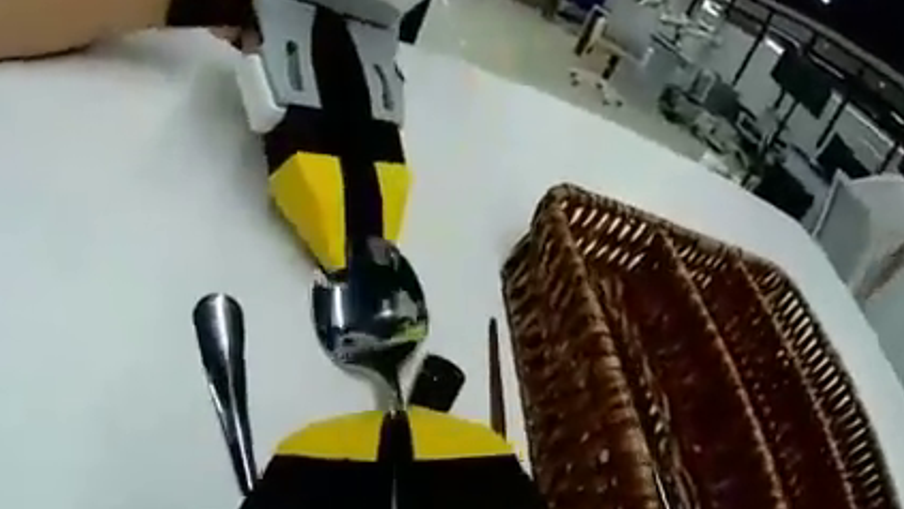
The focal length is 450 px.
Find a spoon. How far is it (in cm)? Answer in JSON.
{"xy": [368, 306], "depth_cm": 16.6}
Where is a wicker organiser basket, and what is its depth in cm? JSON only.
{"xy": [695, 415], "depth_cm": 15.4}
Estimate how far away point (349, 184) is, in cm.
19.6
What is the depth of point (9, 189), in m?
0.159
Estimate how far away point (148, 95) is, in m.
0.252
